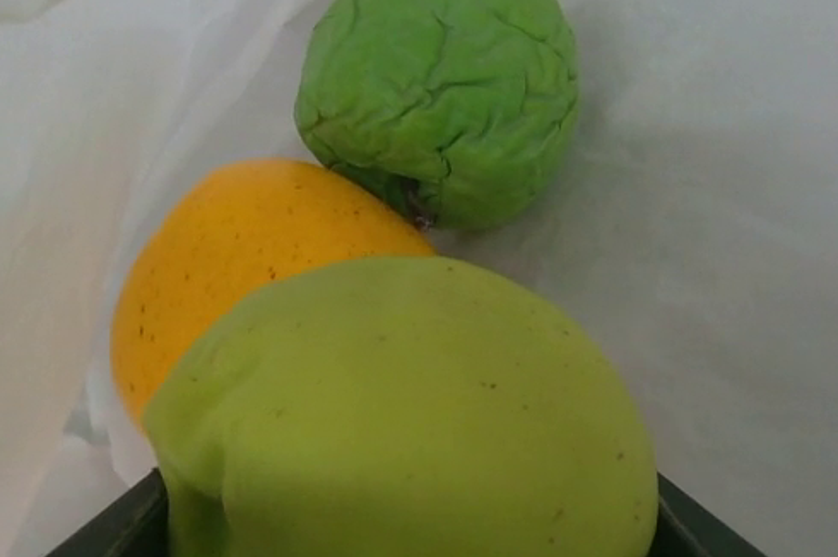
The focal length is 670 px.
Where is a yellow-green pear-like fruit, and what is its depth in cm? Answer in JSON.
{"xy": [401, 469], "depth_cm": 6.9}
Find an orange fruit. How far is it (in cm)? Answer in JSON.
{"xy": [238, 255], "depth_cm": 13.6}
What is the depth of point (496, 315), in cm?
8.3
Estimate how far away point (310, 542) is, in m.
0.068
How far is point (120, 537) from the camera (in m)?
0.070
